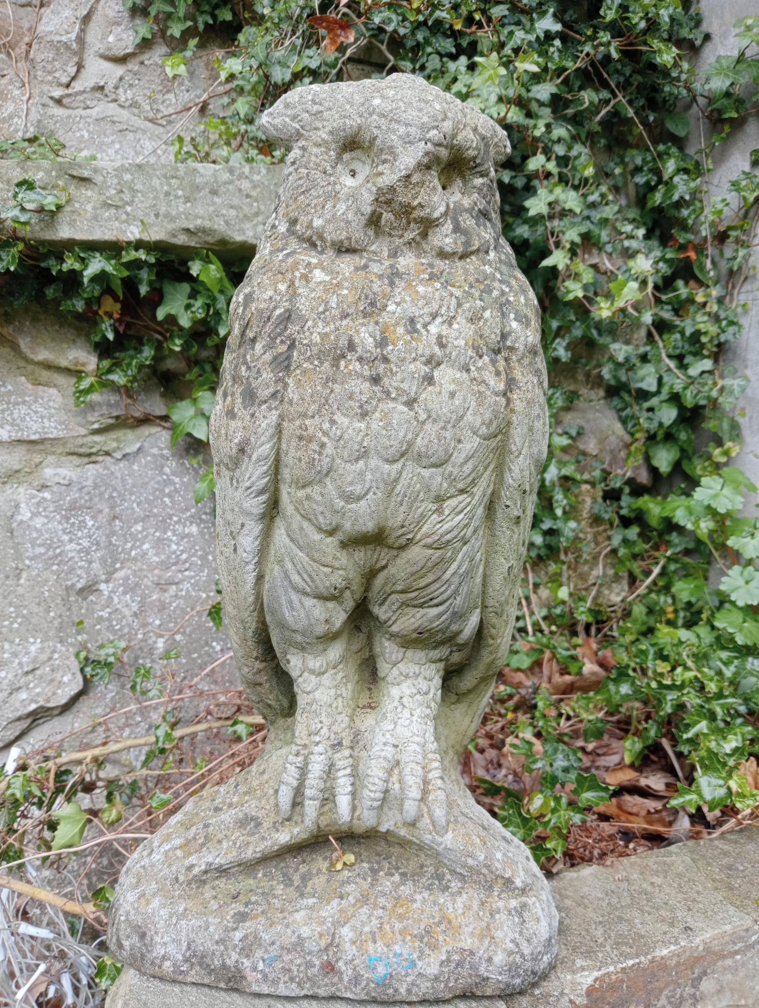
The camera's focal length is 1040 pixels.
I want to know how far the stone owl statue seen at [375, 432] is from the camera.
71.0 centimetres
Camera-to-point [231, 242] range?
114.3 centimetres
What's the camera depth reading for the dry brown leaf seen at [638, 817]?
108.8 centimetres
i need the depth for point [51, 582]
118.5 centimetres
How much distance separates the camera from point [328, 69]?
124.6 centimetres
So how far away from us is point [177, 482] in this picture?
127.0 centimetres
